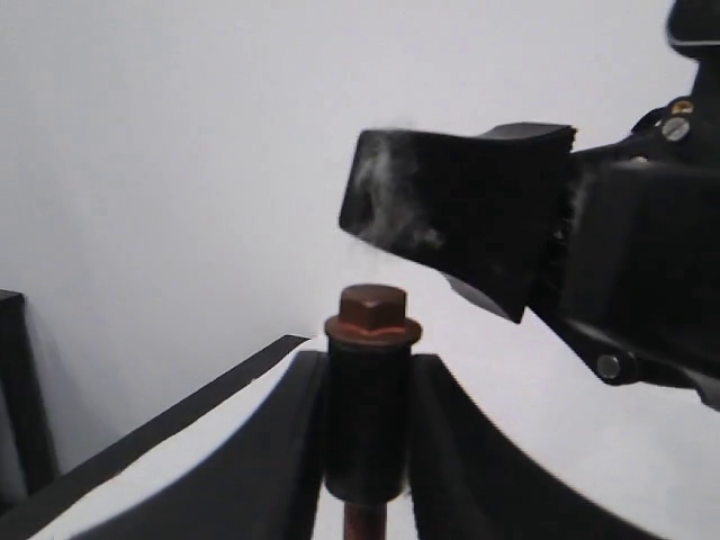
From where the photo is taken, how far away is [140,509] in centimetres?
6.4

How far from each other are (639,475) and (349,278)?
46.1 centimetres

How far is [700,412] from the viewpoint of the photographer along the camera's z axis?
0.65 meters

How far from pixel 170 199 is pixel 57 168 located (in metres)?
0.29

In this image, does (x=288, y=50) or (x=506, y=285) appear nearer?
(x=506, y=285)

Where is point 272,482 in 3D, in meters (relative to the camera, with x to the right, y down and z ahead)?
(-0.011, 0.030, 0.070)

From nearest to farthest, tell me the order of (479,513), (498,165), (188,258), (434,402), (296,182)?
(479,513) < (434,402) < (498,165) < (296,182) < (188,258)

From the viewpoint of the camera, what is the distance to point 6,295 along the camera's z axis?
4.232 feet

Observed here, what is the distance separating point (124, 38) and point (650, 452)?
37.57 inches

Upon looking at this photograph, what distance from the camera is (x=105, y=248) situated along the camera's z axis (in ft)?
3.61

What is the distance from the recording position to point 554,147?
139mm

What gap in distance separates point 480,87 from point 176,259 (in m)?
0.63

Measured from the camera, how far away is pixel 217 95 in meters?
0.88

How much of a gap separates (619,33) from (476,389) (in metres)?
0.45

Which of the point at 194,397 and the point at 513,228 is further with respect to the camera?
the point at 194,397

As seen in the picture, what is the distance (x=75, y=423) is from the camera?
51.81 inches

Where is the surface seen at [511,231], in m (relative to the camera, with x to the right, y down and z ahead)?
(0.037, -0.004, 0.139)

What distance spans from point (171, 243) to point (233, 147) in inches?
9.50

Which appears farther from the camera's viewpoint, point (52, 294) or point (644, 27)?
point (52, 294)

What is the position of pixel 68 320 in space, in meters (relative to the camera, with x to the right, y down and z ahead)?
(-0.638, 0.162, 1.221)

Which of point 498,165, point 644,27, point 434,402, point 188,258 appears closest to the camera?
point 434,402

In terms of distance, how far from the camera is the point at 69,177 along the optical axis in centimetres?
108.9

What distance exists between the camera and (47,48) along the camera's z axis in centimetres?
102.1
